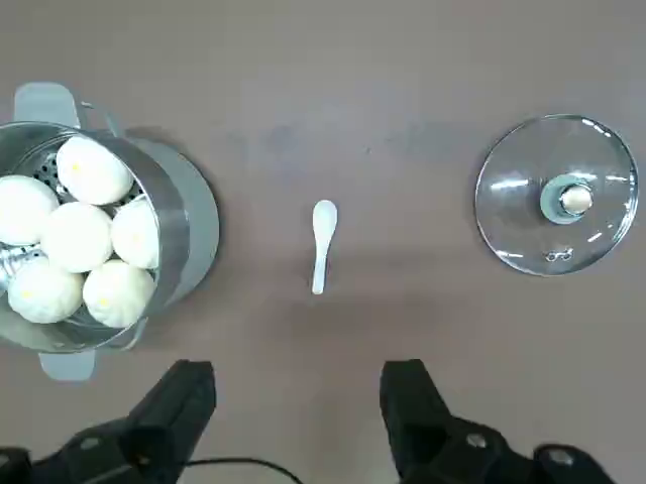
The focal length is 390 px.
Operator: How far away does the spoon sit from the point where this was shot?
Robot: 0.585 m
